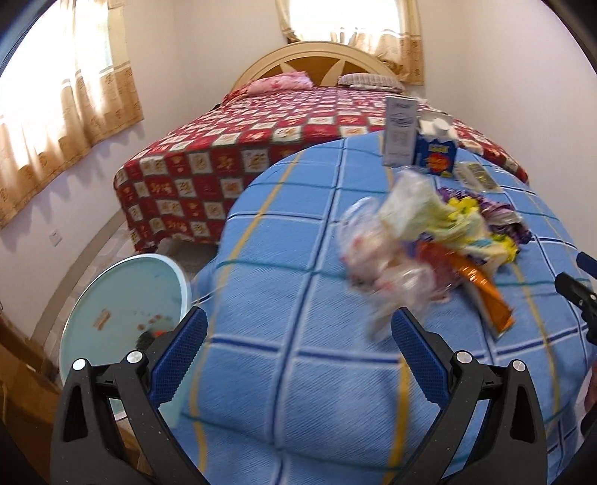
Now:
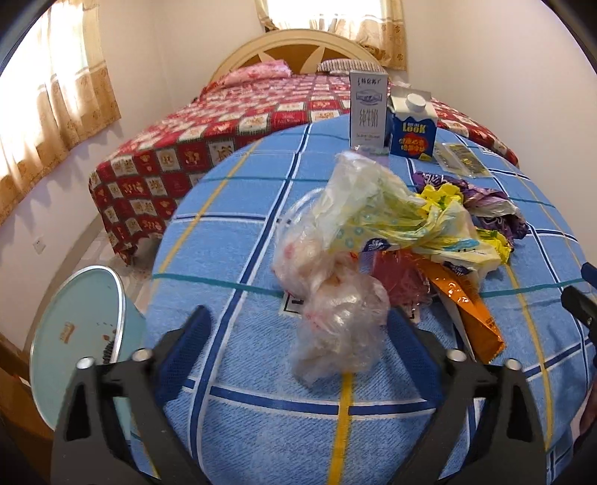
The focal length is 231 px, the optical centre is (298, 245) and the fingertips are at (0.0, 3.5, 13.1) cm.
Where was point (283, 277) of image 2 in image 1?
[354, 262]
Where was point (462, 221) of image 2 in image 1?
[479, 226]
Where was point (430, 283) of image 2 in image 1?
[456, 271]
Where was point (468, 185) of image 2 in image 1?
[483, 199]
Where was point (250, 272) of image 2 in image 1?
[316, 260]
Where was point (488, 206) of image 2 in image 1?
[499, 216]
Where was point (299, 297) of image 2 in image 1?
[363, 278]
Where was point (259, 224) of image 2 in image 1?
[316, 223]
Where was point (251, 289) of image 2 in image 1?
[320, 273]
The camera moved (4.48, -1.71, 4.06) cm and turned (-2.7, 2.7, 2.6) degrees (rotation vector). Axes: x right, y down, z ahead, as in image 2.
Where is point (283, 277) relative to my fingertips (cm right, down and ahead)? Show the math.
Match in image 1: (354, 262)
Lens distortion: small
Without the rotation = (354, 262) rotated by (2.7, -2.7, -2.6) degrees = (343, 249)
Disparity in x = 343 - 283 = 60 px
Pixels from centre = 343 - 298 = 45 px
Depth = (focal length * move right - pixels from centre * move ahead) / disparity = (231 * 4.48 - 45 * 4.06) / 60 = (1034.88 - 182.7) / 60 = 852.18 / 60 = 14.2 cm
Right of the camera = (x - centre x) * depth / focal length = (283 - 298) * 14.2 / 231 = -0.9 cm
Down from the camera = (y - centre y) * depth / focal length = (277 - 245) * 14.2 / 231 = 2.0 cm
Offset = (right, down, depth) - fingertips = (-0.9, 2.0, 14.2) - (0.0, 3.5, 13.1) = (-0.9, -1.5, 1.1) cm
Between the fingers? maybe
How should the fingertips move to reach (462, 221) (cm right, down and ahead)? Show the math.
Match in image 1: (479, 226)
Lens distortion: too large to triangulate
Estimated depth ≈ 13.6 cm
Right of the camera ≈ 11.8 cm
Down from the camera ≈ -1.7 cm
Offset = (right, down, depth) - fingertips = (11.8, -1.7, 13.6) - (0.0, 3.5, 13.1) = (11.8, -5.2, 0.5) cm
Between the fingers? no
